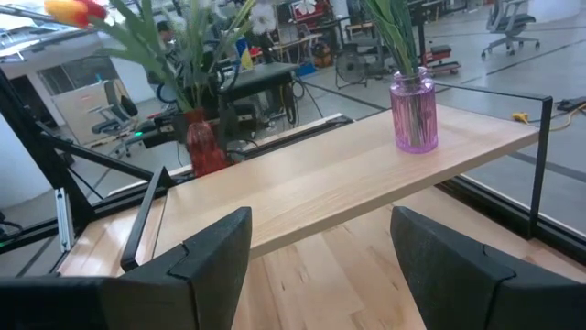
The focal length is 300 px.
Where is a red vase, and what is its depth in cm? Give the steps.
Pixel: (208, 157)
Edges: (187, 146), (214, 137)
Size in pixels = √((214 - 187)² + (146 - 137)²) = 28 px
Real size ≈ 4.8 cm
Distance from the camera = focal length × real size / size in pixels = 300 × 4.8 / 28 = 51.4 cm
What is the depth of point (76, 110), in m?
4.50
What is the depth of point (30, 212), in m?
3.34
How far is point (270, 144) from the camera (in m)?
0.87
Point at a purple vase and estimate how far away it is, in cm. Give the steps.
Pixel: (412, 87)
Edges: (411, 76), (416, 152)
Size in pixels = √((416 - 411)² + (152 - 76)²) = 76 px
Real size ≈ 7.9 cm
Distance from the camera = focal length × real size / size in pixels = 300 × 7.9 / 76 = 31.2 cm
